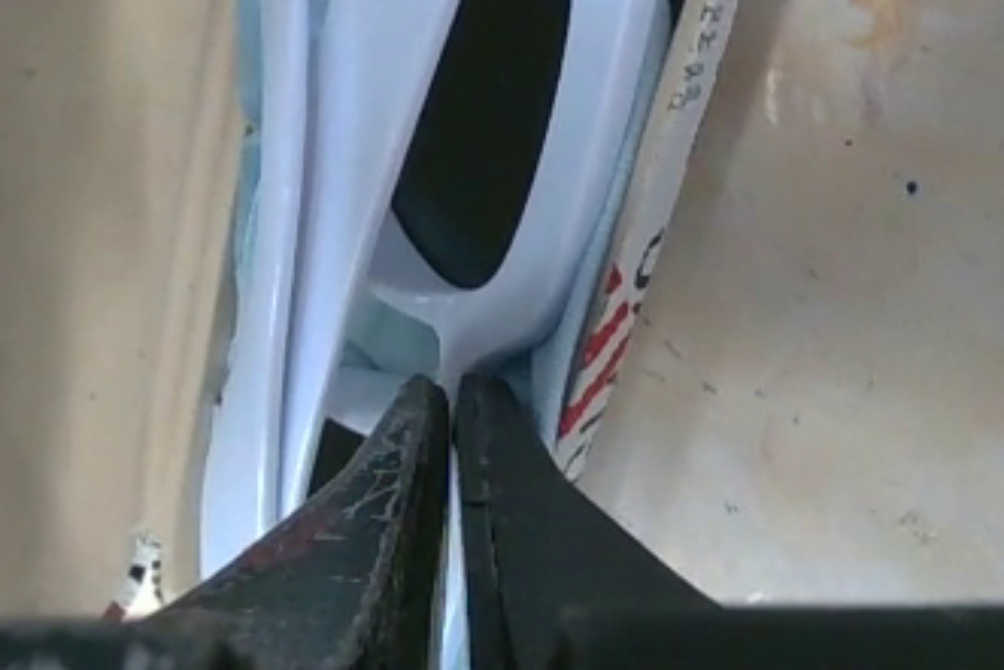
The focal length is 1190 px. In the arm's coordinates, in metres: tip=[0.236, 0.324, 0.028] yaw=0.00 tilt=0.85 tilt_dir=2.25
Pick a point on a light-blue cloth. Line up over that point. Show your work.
Light-blue cloth: at (383, 341)
Spot straight below the gripper: (532, 360)
Offset right in the picture ~ -0.006 m
Offset up in the picture ~ 0.008 m
Picture right, in the arm's axes = (cos(yaw), sin(yaw)) = (cos(0.00), sin(0.00)) = (1.000, 0.000)
Picture up, in the arm's axes = (-sin(yaw), cos(yaw)) = (0.000, 1.000)
Move = offset right * picture right + offset up * picture up = -0.006 * (1.000, 0.000) + 0.008 * (0.000, 1.000) = (-0.006, 0.008) m
Goal = tip + move = (0.236, 0.324) + (-0.006, 0.008) = (0.230, 0.332) m
Length of the move = sqrt((-0.006)**2 + 0.008**2) = 0.010 m
Lined up before moving (within 0.02 m)? 0.010 < 0.02, so yes
